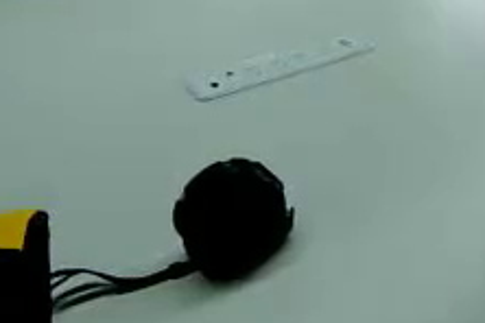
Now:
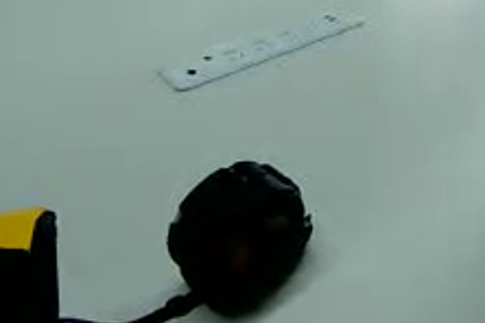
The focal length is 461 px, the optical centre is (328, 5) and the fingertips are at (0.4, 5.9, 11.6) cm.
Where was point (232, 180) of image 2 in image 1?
[226, 171]
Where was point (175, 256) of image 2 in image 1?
[179, 228]
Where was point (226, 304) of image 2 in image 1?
[216, 273]
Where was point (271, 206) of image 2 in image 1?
[258, 195]
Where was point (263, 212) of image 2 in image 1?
[252, 200]
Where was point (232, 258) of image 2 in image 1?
[223, 235]
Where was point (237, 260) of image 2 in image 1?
[227, 237]
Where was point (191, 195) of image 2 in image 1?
[192, 180]
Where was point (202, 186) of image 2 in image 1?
[201, 174]
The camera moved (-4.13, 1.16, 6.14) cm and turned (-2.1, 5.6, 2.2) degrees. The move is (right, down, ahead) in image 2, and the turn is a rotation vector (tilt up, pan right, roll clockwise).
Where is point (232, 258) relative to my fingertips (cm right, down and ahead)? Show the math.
Match in image 1: (223, 235)
Lens distortion: large, but it mostly cancels out here
With the camera's turn undone = (223, 235) rotated by (2.1, -5.6, -2.2) degrees = (186, 225)
Shift in x = 186 − 232 = -46 px
Pixels from centre = 186 − 328 = -142 px
Depth = (focal length × move right − pixels from centre × move ahead) ÷ shift = (461 × (-4.13) − (-142) × 6.14) ÷ (-46) = (-1903.93 − (-871.88)) ÷ (-46) = -1032.05 ÷ (-46) = 22.4 cm
Right of the camera ≈ -5.3 cm
Down from the camera ≈ 14.0 cm
Offset = (right, down, depth) − fingertips = (-5.3, 14.0, 22.4) − (0.4, 5.9, 11.6) = (-5.7, 8.1, 10.8) cm
Would closing now pinch that exact spot? no
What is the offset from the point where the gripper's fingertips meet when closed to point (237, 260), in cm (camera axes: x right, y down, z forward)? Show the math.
Match in image 1: (227, 237)
Lens distortion: large, but it mostly cancels out here
With the camera's turn undone = (227, 237) rotated by (2.1, -5.6, -2.2) degrees = (190, 226)
Shift in x = 190 − 237 = -47 px
Pixels from centre = 190 − 328 = -138 px
Depth = (focal length × move right − pixels from centre × move ahead) ÷ shift = (461 × (-4.13) − (-138) × 6.14) ÷ (-47) = (-1903.93 − (-847.32)) ÷ (-47) = -1056.61 ÷ (-47) = 22.5 cm
Right of the camera ≈ -5.1 cm
Down from the camera ≈ 14.2 cm
Offset = (right, down, depth) − fingertips = (-5.1, 14.2, 22.5) − (0.4, 5.9, 11.6) = (-5.5, 8.3, 10.9) cm
Would closing now pinch that exact spot? no
